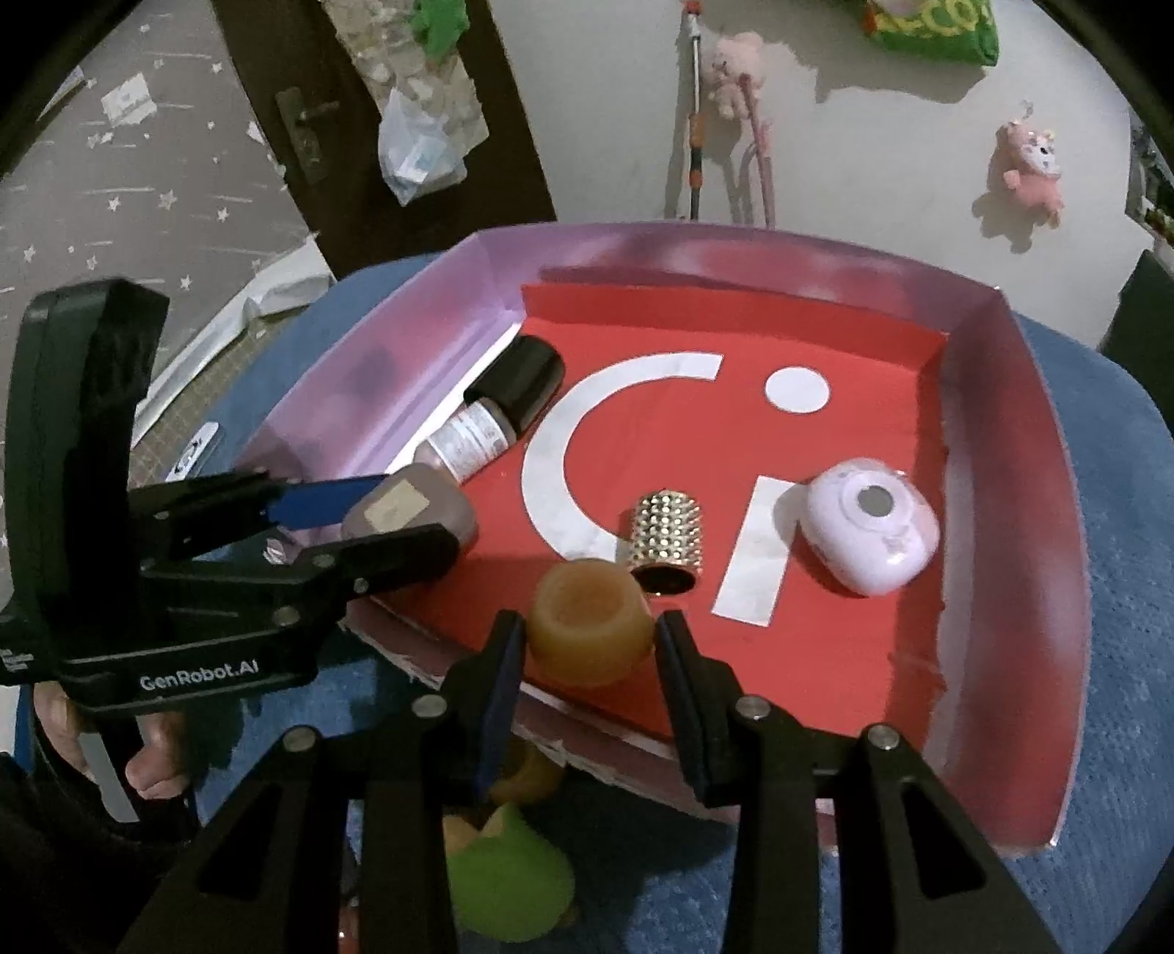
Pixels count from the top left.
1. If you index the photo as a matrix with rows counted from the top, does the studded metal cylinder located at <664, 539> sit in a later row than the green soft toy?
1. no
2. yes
1. no
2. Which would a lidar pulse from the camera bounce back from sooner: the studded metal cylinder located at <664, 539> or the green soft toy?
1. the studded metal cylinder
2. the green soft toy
2. the green soft toy
